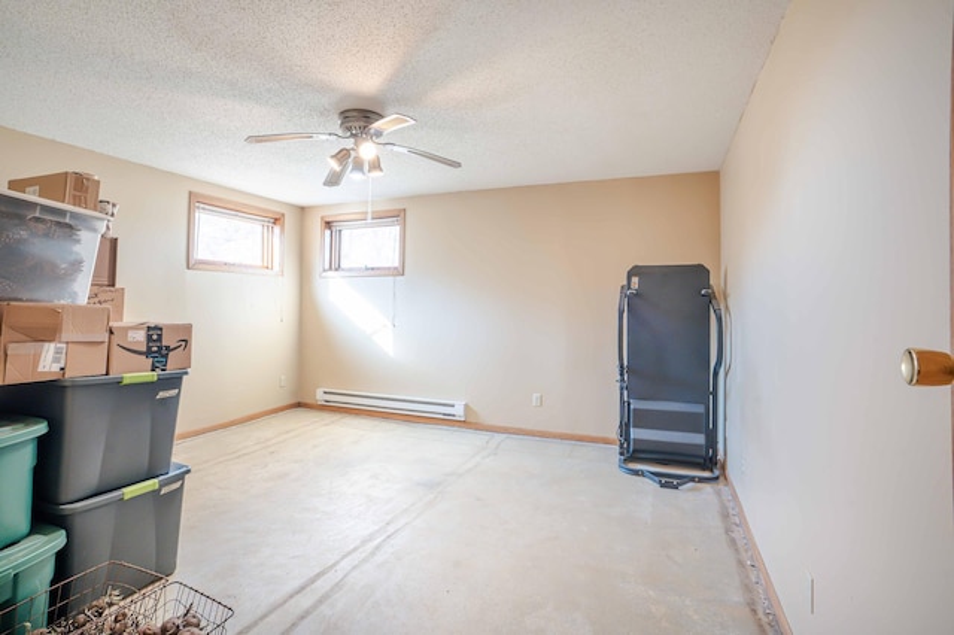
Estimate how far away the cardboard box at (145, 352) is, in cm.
190.3
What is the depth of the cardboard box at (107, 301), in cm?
251.8
